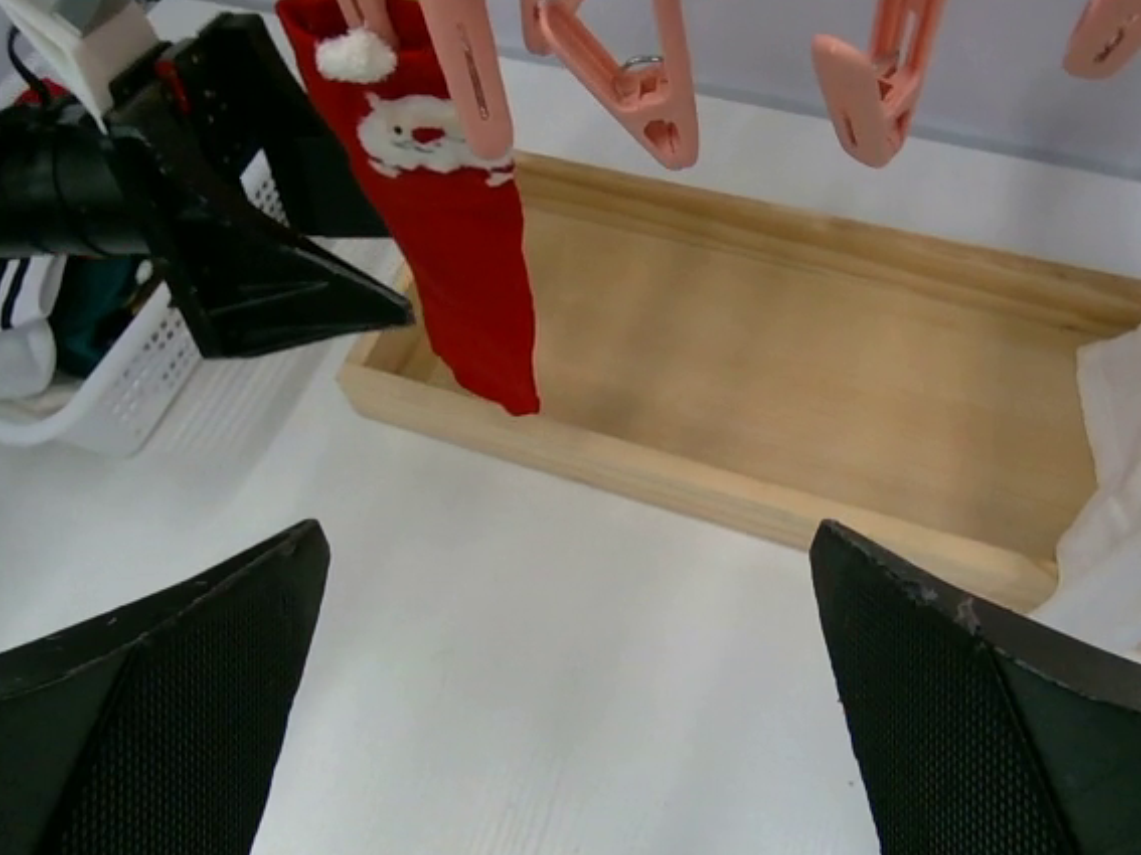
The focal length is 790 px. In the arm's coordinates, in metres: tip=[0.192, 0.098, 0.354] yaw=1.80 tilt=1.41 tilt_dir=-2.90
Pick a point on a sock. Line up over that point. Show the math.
Sock: pixel (469, 270)
Where the gripper would land: (618, 776)
Offset right in the image ≈ -0.054 m
Offset up in the image ≈ 0.176 m
Image right, in the arm's axes = (cos(yaw), sin(yaw)) = (cos(1.80), sin(1.80)) = (-0.227, 0.974)
Image up, in the arm's axes = (-sin(yaw), cos(yaw)) = (-0.974, -0.227)
Move = offset right × image right + offset up × image up = -0.054 × (-0.227, 0.974) + 0.176 × (-0.974, -0.227) = (-0.159, -0.093) m
Target = tip + move = (0.192, 0.098) + (-0.159, -0.093) = (0.033, 0.005) m
Length of the move = √((-0.159)² + (-0.093)²) = 0.184 m
Already lined up (within 0.02 m)? 0.184 ≥ 0.02, so no
